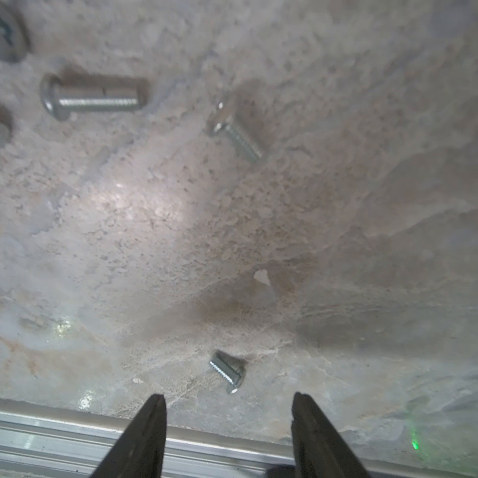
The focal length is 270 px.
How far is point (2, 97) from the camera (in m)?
0.074
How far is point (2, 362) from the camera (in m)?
0.134
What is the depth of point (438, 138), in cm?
6.9
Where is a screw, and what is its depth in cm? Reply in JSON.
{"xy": [63, 98], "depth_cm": 6.9}
